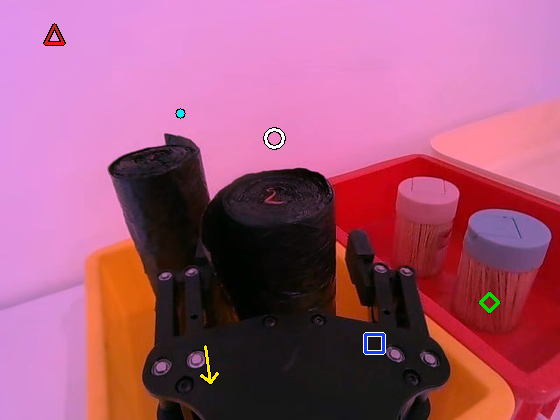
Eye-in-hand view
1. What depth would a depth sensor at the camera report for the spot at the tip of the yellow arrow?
roughly 10.0 centimeters
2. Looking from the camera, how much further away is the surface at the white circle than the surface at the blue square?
roughly 28.3 centimeters
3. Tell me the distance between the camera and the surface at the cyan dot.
roughly 33.5 centimeters
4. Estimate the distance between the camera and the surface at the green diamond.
roughly 27.2 centimeters
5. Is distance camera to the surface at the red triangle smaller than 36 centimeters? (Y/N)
Y
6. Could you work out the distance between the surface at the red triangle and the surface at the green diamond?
roughly 40.2 centimeters
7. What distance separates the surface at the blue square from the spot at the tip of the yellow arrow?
roughly 5.3 centimeters
